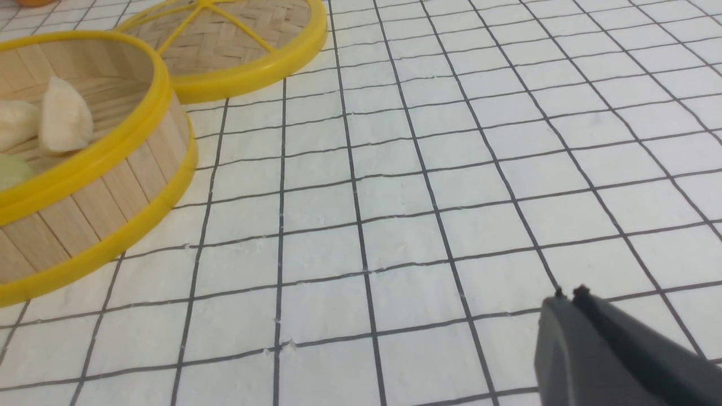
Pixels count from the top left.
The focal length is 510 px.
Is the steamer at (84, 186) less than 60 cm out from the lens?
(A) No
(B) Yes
B
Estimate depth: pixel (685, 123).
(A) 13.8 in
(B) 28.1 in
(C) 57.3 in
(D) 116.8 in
A
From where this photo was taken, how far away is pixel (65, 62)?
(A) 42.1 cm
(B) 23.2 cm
A
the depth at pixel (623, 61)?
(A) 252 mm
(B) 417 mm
B
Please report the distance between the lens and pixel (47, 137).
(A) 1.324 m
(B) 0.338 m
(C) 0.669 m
B
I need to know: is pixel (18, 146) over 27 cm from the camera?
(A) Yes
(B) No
A
